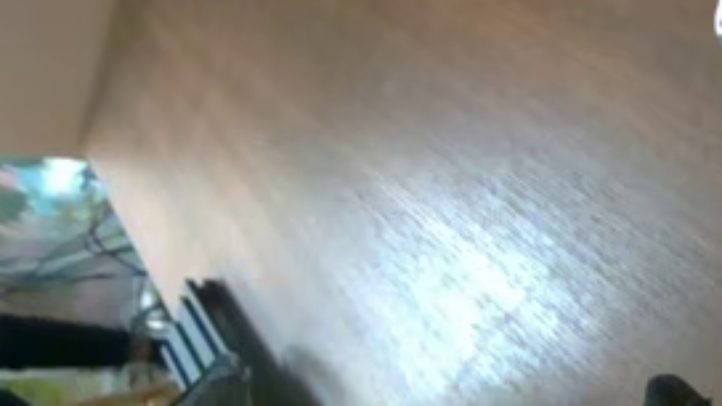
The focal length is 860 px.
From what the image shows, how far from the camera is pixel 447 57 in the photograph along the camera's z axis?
42.7 cm

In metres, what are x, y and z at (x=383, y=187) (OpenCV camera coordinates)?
(0.013, -0.009, 0.463)

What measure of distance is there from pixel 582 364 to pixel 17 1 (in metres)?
0.645

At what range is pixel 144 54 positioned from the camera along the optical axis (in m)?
0.772

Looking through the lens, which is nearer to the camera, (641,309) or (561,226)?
(641,309)

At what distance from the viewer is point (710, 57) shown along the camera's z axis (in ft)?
0.987

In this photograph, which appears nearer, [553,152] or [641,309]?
[641,309]

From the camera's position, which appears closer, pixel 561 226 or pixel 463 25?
pixel 561 226

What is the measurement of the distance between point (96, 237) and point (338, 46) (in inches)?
81.97

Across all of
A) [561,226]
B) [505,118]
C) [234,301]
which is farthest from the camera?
[234,301]

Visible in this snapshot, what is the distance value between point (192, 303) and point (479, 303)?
26.8 centimetres

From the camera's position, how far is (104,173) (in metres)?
0.827

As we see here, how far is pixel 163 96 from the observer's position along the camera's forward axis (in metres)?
0.729

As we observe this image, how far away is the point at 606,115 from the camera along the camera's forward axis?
339 mm

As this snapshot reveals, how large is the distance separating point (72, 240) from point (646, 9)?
2.299m

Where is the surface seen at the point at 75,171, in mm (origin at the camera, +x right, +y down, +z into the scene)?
(-736, -90, 2343)

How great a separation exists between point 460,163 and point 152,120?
397 millimetres

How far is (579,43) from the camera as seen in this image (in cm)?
35.4

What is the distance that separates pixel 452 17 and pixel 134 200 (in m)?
0.422

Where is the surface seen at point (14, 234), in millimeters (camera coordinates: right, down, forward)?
(-889, 74, 2362)

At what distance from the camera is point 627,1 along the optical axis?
333 mm

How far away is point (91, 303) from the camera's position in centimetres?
255.5

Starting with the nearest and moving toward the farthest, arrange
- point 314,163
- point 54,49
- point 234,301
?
point 314,163 → point 234,301 → point 54,49
